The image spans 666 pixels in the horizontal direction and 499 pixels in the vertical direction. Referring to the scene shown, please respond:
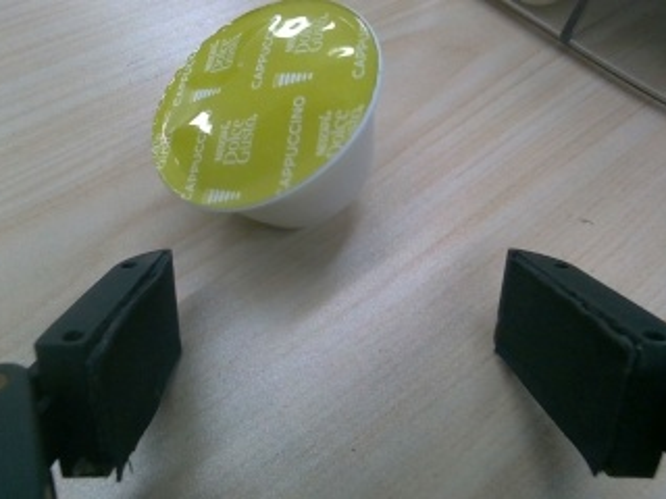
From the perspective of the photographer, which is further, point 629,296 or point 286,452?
point 629,296

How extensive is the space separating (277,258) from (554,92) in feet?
0.358

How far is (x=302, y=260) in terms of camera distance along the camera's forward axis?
0.383 ft

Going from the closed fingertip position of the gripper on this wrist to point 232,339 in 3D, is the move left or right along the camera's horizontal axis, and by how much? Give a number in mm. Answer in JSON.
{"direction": "left", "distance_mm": 23}

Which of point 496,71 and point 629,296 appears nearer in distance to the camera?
point 629,296

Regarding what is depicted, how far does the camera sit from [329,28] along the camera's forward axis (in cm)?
9.4

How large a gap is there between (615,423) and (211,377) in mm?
75

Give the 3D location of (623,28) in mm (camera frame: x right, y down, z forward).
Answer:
(104, -80, 172)

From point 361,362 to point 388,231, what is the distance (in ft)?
0.120

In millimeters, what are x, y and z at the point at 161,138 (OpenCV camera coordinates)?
(-38, -25, 96)

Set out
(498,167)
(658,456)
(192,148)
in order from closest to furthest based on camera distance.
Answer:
(658,456)
(192,148)
(498,167)

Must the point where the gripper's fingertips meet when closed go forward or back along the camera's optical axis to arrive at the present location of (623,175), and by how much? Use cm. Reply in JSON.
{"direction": "forward", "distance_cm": 2.5}

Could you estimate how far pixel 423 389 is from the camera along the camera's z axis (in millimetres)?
103

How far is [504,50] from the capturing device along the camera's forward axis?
0.535 feet

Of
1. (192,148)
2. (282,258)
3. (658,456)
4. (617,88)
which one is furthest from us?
(617,88)

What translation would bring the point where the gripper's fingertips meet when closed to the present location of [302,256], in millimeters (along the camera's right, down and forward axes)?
(-8, -6, 3)

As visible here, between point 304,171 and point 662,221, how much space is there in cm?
10.6

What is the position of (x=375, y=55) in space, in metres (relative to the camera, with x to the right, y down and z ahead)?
(0.008, -0.039, 0.091)

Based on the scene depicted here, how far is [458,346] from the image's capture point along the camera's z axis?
0.358 ft

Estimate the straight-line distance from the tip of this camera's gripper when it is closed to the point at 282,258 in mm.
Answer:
14

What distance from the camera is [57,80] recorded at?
0.467ft

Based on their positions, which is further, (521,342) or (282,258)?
(282,258)

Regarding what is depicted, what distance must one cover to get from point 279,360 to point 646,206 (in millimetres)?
110

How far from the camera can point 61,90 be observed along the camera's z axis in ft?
0.460

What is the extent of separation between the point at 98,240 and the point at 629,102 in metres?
0.168

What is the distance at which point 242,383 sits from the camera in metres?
0.100

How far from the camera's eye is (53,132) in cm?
13.2
